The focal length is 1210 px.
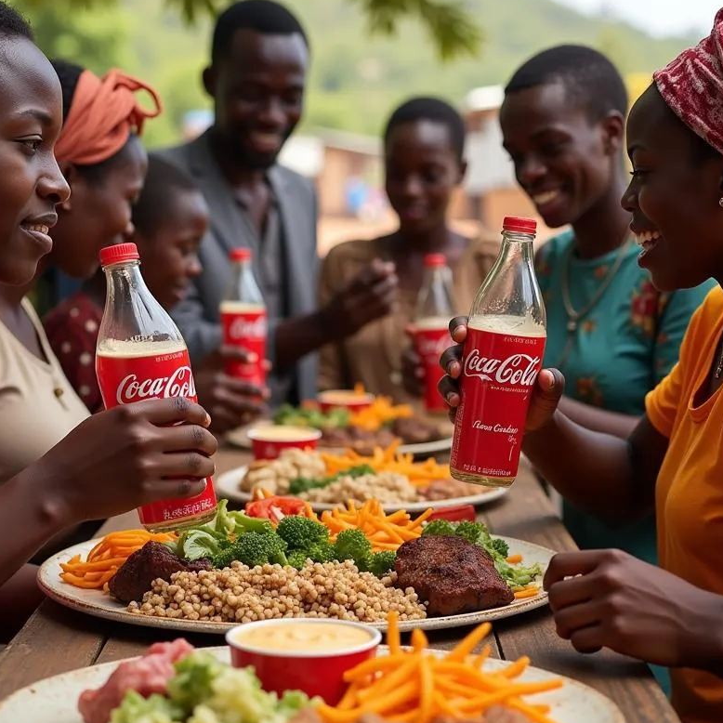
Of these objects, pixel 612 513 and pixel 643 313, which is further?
pixel 643 313

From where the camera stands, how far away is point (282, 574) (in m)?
2.36

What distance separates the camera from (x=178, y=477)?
224cm

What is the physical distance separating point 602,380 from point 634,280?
38 centimetres

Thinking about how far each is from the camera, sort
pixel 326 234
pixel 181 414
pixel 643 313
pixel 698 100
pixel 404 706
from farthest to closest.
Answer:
pixel 326 234
pixel 643 313
pixel 698 100
pixel 181 414
pixel 404 706

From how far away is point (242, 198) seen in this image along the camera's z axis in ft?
21.0

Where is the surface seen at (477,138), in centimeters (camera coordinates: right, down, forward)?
(278, -534, 2899)

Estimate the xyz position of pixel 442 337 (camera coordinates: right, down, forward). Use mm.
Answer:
(326, -95, 4839)

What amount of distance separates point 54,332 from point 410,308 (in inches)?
85.8

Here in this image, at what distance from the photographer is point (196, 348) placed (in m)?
5.30

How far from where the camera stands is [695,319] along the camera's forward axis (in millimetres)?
3191

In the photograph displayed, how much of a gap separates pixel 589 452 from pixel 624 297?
109cm

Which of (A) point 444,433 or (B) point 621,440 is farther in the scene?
(A) point 444,433

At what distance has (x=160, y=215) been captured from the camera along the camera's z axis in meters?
4.85

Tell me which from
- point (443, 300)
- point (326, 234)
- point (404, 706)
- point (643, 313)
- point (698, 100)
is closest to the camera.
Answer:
point (404, 706)

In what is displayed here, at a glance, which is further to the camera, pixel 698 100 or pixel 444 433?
pixel 444 433

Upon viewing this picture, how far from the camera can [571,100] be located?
14.7ft

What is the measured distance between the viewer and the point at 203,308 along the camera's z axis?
6.01 metres

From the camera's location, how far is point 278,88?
6.24m

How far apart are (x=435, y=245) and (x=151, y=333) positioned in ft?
12.5

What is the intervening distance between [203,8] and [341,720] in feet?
28.7

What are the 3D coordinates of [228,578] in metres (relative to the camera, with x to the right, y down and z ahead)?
(-0.26, 0.43, 2.37)

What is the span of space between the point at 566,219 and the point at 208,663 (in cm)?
317
